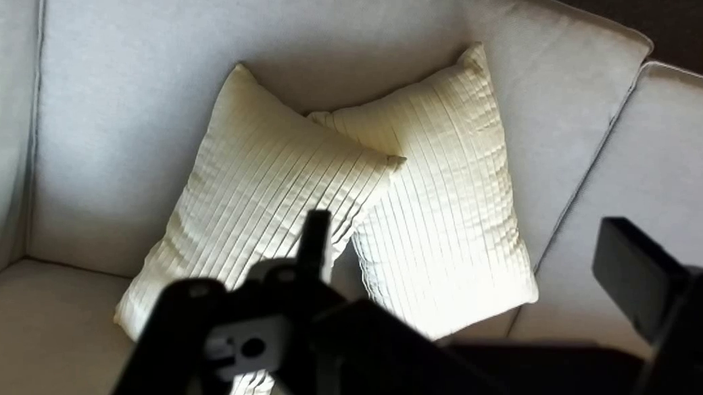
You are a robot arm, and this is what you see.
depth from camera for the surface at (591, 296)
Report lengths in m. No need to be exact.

0.91

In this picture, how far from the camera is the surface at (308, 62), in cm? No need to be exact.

72

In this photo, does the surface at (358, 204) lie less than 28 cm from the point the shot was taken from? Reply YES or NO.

NO

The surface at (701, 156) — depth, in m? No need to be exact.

0.82

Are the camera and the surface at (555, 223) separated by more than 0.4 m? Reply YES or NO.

YES

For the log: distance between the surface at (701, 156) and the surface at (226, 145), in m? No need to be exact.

0.77

